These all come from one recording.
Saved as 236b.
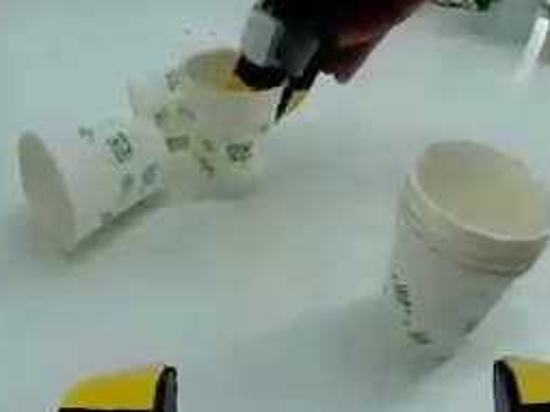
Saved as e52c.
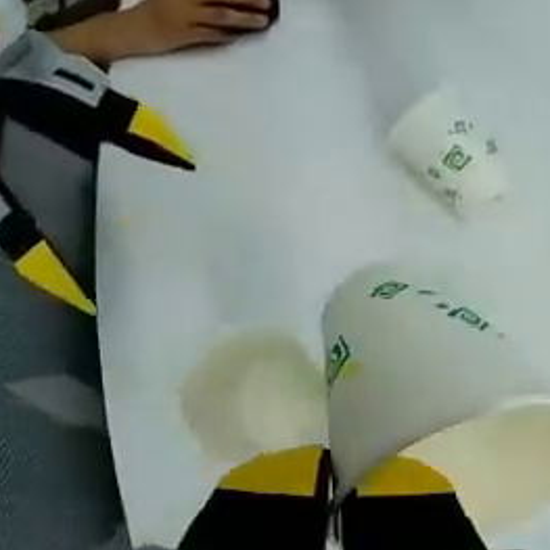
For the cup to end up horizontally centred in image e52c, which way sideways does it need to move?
left
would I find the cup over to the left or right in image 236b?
right
